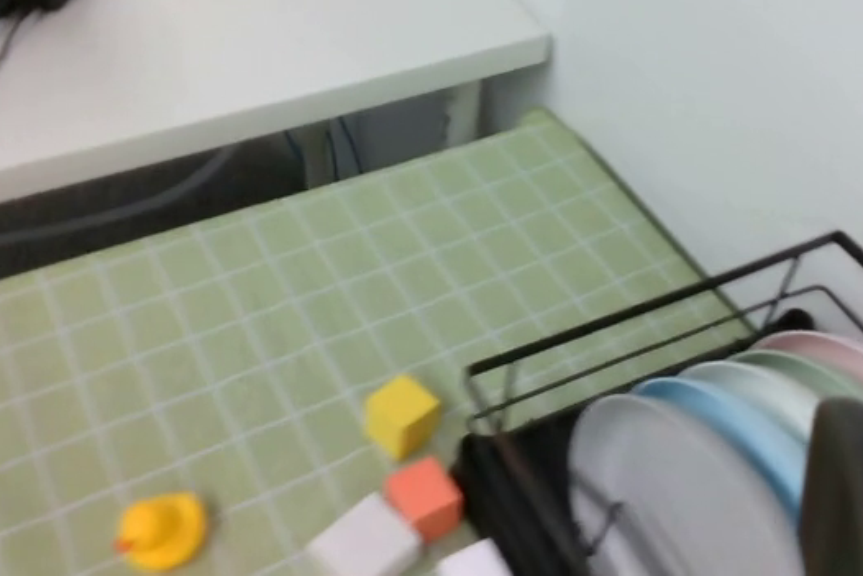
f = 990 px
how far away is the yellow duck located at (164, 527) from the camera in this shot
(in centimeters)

Around 59.7 cm.

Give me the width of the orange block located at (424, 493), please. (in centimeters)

Around 3.7 cm.

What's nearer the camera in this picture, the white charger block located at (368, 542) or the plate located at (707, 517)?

The plate.

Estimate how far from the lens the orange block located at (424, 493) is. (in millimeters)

Around 620 mm.

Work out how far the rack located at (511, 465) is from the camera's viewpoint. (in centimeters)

Around 57.8 cm.

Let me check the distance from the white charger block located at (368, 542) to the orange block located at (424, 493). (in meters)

Around 0.044 m.

